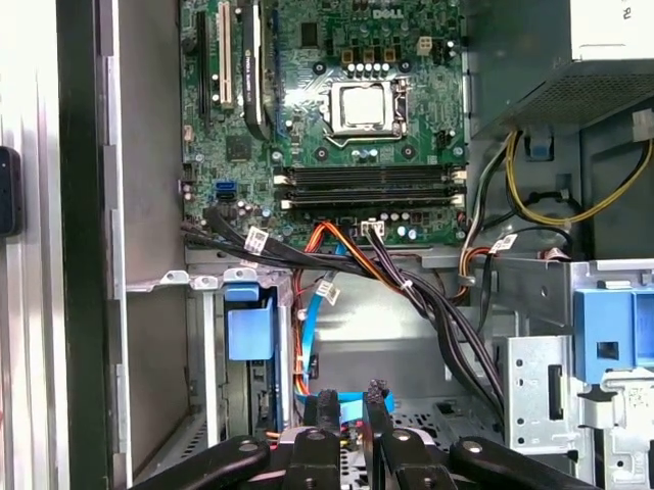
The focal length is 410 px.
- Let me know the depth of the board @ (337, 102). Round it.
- About 0.34 meters from the camera.
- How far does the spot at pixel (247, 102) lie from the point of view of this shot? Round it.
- It's 0.28 meters away.
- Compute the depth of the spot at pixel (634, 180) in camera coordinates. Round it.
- Its depth is about 0.28 meters.
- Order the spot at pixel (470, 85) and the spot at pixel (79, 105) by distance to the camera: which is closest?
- The spot at pixel (79, 105) is nearer the lens.
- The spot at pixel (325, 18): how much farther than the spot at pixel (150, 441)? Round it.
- 0.08 meters behind.
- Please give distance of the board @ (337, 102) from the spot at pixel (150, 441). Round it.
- About 0.29 meters, straight-line.
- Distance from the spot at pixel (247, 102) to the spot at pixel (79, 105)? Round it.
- Looks like 0.11 meters.
